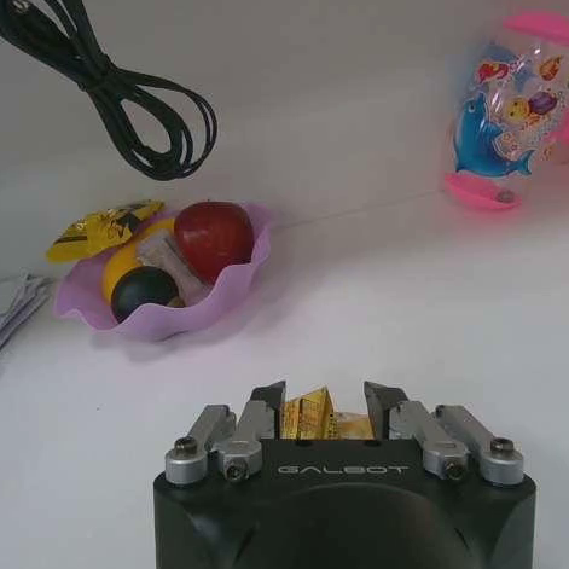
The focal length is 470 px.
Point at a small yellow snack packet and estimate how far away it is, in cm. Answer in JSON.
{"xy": [104, 228], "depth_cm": 46.7}
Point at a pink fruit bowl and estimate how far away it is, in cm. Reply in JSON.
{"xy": [80, 298], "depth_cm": 45.0}
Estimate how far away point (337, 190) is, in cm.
54.1
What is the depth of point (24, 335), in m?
0.504
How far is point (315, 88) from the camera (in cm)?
48.1
